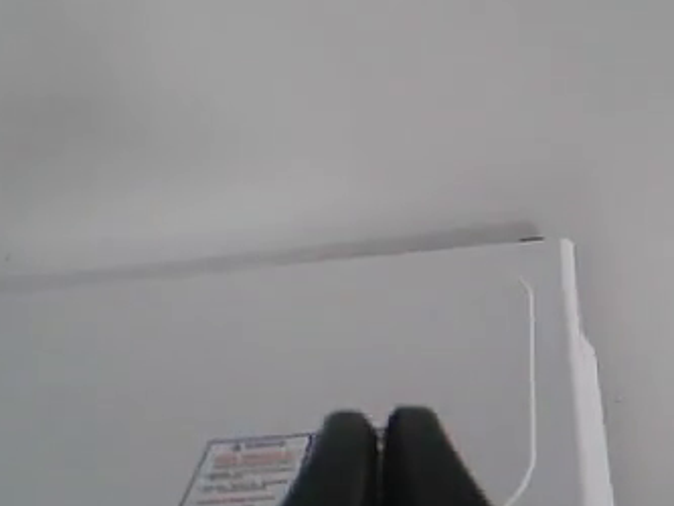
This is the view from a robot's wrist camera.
Measure the straight-line distance from point column 272, row 478 to point column 349, row 148.
Options: 15.1 cm | 22.2 cm
=> 22.2 cm
Can you tell me whether point column 272, row 478 or point column 440, row 47 is closer to the camera?
Options: point column 272, row 478 | point column 440, row 47
=> point column 272, row 478
Is it point column 387, row 500 or point column 349, row 148 that's farther from the camera?
Options: point column 387, row 500 | point column 349, row 148
=> point column 349, row 148
Can you measure point column 660, row 39 to point column 440, row 47?
Options: 11.2 cm | 22.6 cm | 45.7 cm
=> 11.2 cm
At what distance from the camera does point column 39, row 369 appear?
Options: 53.1 cm | 28.3 cm
=> 53.1 cm
